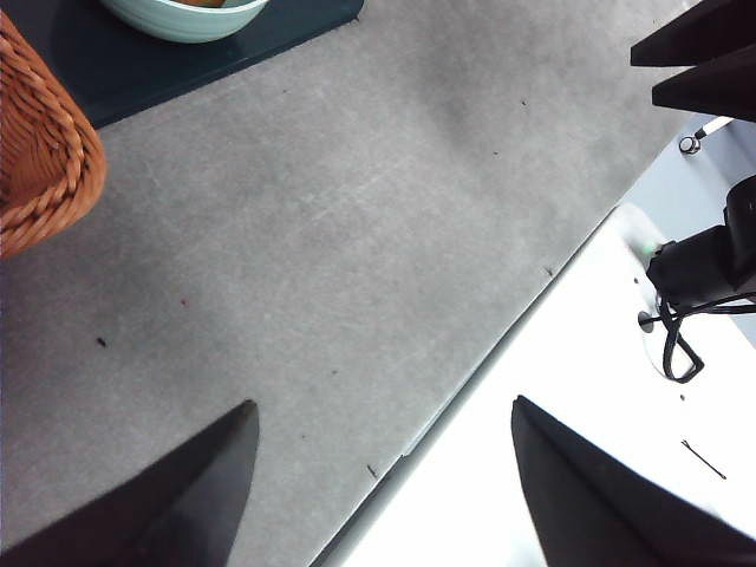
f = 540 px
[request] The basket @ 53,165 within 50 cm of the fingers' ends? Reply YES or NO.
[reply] YES
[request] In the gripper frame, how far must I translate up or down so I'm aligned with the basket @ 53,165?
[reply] 3.8 cm up
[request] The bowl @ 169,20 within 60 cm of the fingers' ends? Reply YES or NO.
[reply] YES
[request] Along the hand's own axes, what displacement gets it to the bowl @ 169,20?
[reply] 11.8 cm left, then 10.2 cm up, then 21.6 cm forward
